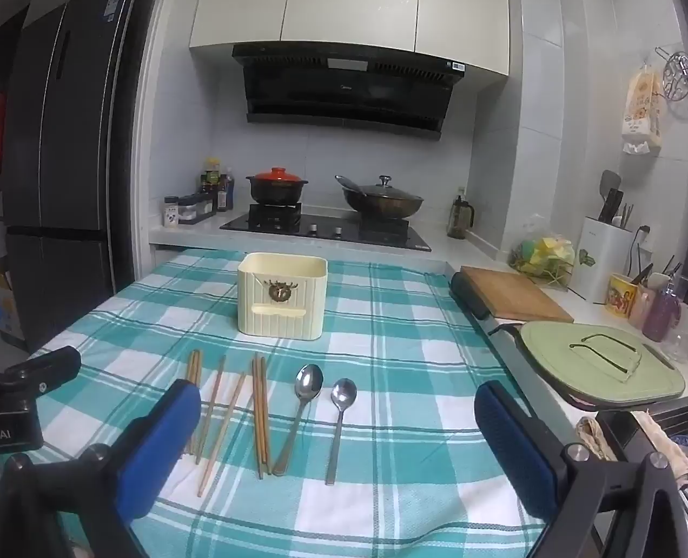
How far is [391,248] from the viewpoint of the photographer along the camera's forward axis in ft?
3.59

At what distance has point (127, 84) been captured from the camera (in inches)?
30.86

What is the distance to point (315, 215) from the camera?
1.54 meters

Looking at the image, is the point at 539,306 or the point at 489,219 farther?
the point at 489,219

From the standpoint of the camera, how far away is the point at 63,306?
1.07 meters

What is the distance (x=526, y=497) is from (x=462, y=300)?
81.4cm

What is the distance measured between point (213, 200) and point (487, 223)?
3.843ft

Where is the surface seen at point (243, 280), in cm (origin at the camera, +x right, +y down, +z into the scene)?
(-17.5, 0.3, 56.0)

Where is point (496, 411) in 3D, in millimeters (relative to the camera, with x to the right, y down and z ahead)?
(52, 45, 98)

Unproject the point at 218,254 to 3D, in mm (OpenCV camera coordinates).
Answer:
(-394, -77, 995)

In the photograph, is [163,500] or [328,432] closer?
[163,500]

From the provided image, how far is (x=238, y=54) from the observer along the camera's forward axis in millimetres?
1004

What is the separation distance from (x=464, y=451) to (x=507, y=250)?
90.6 centimetres

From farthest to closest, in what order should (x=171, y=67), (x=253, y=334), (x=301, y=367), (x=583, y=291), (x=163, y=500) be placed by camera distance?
(x=171, y=67) > (x=583, y=291) > (x=253, y=334) > (x=301, y=367) > (x=163, y=500)

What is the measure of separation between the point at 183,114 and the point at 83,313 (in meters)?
0.92

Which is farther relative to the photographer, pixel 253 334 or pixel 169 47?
pixel 169 47

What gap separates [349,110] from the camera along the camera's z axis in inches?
51.41

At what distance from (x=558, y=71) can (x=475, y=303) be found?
971 mm

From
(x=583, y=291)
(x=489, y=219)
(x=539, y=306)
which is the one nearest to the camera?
(x=539, y=306)

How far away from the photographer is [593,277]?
801mm

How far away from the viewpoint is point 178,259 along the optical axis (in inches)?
36.94

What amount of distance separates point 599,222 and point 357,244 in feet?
2.60

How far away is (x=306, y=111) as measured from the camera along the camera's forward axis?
1320 millimetres
